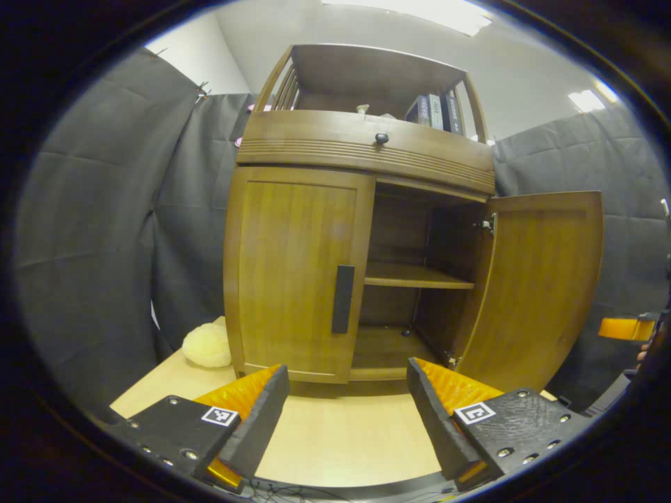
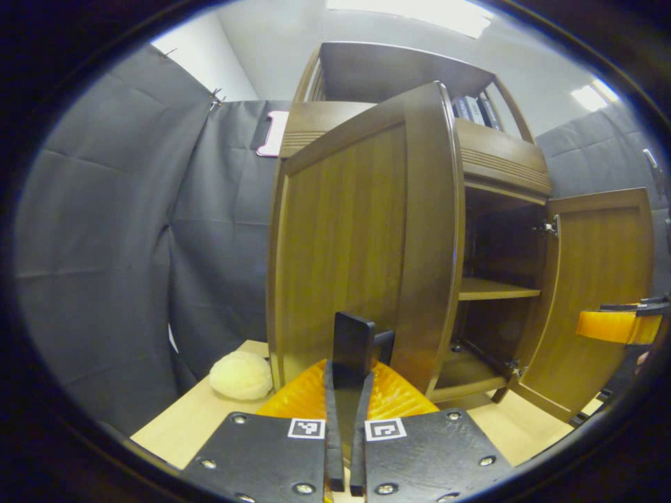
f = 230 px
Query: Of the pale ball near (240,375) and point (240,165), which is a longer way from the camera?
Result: point (240,165)
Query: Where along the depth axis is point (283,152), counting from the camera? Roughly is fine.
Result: 0.35 meters
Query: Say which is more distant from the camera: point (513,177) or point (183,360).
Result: point (183,360)
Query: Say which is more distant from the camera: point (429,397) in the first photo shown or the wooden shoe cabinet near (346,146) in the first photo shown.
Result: the wooden shoe cabinet near (346,146) in the first photo shown
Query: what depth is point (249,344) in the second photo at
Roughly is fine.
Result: 0.84 meters
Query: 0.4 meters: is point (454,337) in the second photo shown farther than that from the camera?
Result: yes
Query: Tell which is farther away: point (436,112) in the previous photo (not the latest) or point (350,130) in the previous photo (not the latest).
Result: point (436,112) in the previous photo (not the latest)
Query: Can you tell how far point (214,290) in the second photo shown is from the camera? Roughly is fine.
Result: 0.85 meters
